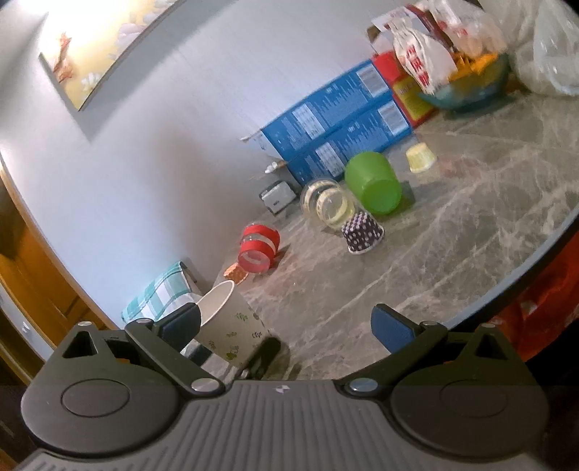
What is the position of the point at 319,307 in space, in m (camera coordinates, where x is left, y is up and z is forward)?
(-0.034, -0.067, 0.275)

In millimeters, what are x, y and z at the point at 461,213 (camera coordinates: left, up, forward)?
(-175, 29, 227)

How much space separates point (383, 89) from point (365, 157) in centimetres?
31.5

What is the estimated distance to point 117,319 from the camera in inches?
45.19

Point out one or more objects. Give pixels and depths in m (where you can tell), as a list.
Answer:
- cup (228,324): 0.227 m
- clear jar (328,205)

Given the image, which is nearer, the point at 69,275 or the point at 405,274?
the point at 405,274

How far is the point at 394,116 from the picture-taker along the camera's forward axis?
552mm

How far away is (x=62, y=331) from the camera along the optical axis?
4.598 ft

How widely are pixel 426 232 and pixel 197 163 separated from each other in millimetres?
810

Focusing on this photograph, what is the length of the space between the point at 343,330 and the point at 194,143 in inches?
32.69

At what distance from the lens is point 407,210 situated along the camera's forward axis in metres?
0.308

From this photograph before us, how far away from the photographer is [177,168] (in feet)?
2.870

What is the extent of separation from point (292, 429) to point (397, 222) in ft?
0.981

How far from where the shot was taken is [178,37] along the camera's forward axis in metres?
0.690

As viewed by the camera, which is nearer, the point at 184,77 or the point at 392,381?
the point at 392,381

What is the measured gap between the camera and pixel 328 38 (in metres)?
0.696

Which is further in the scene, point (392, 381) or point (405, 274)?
point (405, 274)

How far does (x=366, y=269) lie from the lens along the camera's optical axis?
27.3 centimetres
